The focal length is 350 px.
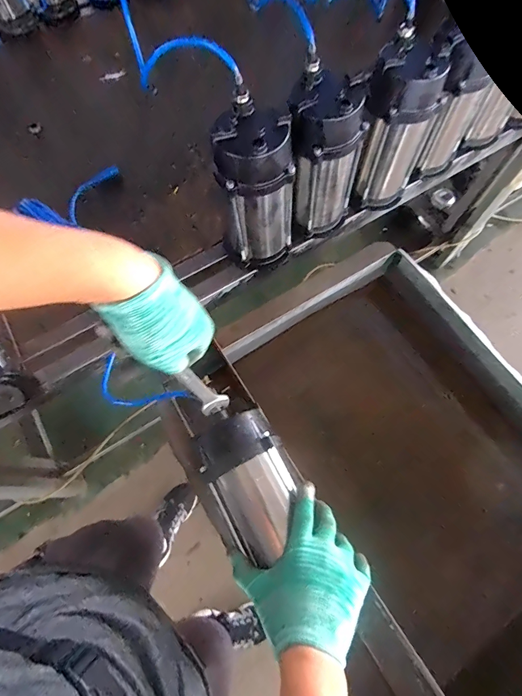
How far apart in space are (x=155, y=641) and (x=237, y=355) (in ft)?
1.490

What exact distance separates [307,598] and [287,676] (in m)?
0.064

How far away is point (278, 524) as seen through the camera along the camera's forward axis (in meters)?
0.447

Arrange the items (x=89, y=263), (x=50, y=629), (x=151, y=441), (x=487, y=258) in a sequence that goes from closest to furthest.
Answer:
(x=89, y=263) < (x=50, y=629) < (x=151, y=441) < (x=487, y=258)

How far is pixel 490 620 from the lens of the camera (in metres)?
0.648

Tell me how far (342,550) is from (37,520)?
1193mm

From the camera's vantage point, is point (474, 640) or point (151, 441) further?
point (151, 441)

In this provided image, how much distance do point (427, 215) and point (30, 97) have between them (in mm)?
1540

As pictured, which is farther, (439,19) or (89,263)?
(439,19)

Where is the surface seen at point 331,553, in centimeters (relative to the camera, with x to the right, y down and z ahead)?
(8.2, 24.0, 41.3)

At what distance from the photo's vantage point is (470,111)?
0.670 m

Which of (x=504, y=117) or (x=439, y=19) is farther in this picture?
(x=504, y=117)

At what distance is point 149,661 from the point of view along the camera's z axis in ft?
1.187

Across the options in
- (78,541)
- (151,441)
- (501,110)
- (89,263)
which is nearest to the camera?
(89,263)

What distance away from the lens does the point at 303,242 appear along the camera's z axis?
73.4cm

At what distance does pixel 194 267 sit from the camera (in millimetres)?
719

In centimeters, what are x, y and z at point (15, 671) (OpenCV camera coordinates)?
(-18.0, 23.7, 25.8)

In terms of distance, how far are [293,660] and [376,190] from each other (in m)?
0.753

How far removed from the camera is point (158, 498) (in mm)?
1307

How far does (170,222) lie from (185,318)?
546 millimetres

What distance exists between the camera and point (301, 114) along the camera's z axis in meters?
0.517

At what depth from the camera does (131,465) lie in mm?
1301

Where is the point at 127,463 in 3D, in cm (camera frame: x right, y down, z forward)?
(-48.9, 42.5, 129.7)
